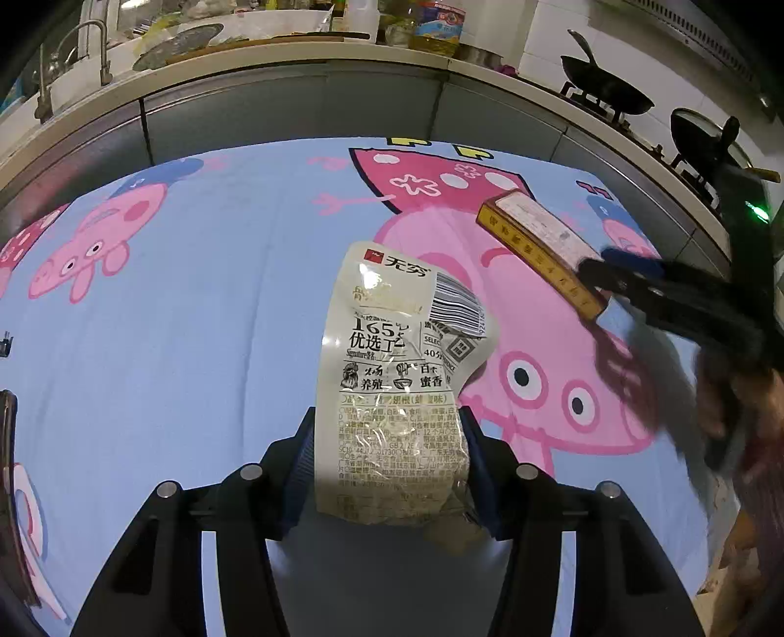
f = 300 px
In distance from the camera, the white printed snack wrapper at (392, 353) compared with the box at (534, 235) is closer.
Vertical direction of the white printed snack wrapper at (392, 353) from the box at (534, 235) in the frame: down
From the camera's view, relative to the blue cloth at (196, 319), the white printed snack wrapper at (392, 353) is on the right.
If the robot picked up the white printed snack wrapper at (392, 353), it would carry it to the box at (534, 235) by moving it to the right in the frame.
